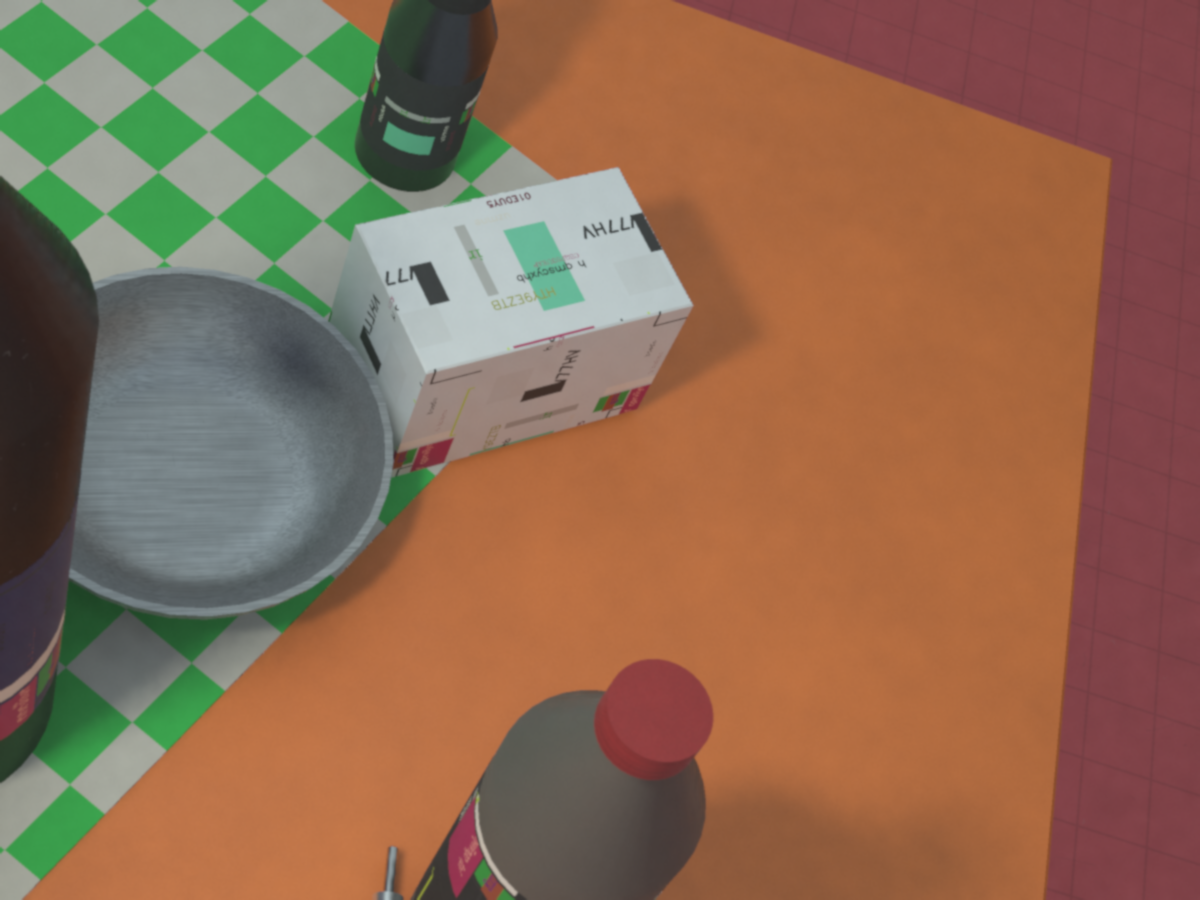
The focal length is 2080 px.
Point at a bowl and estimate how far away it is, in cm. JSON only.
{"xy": [222, 447], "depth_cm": 78.6}
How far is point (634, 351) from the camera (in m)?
0.799
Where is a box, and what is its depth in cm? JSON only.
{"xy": [509, 315], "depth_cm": 76.1}
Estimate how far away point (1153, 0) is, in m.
2.087
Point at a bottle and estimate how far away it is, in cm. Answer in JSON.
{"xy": [585, 796], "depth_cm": 57.6}
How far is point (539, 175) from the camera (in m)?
0.899
